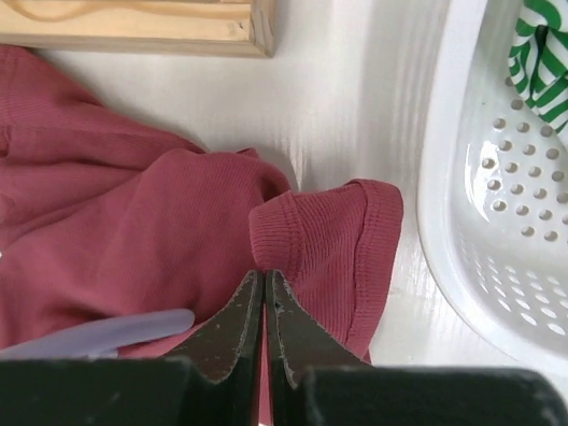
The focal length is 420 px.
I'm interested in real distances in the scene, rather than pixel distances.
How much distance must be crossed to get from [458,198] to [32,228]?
254mm

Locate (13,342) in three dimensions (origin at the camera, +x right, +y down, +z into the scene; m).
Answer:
(-0.173, 0.083, 0.262)

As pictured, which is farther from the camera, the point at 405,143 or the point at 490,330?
the point at 405,143

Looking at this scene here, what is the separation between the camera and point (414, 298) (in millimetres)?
253

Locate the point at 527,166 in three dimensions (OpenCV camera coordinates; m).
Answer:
(0.129, -0.025, 0.225)

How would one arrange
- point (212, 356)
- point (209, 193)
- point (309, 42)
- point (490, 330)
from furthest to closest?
point (309, 42) > point (209, 193) > point (490, 330) > point (212, 356)

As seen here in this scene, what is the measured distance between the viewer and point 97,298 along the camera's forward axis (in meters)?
0.235

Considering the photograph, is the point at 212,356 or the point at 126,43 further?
the point at 126,43

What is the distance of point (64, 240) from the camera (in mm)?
242

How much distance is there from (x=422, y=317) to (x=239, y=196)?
0.134 meters

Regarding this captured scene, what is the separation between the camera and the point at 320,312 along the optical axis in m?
0.161

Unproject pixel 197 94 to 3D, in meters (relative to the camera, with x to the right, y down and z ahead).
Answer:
(-0.052, -0.071, 0.252)

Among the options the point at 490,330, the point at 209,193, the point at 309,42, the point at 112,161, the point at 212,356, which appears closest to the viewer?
the point at 212,356

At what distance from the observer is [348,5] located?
22.9 cm

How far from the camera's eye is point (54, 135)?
0.261 meters

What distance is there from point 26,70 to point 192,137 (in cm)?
10.1

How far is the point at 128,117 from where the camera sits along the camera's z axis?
262 mm

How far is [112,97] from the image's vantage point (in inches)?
10.28

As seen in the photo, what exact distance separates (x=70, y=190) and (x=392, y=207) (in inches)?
7.77

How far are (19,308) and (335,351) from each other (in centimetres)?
25.7

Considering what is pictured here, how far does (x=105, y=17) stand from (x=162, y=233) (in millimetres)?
109

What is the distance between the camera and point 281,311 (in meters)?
0.104

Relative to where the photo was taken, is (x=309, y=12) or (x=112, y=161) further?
(x=112, y=161)
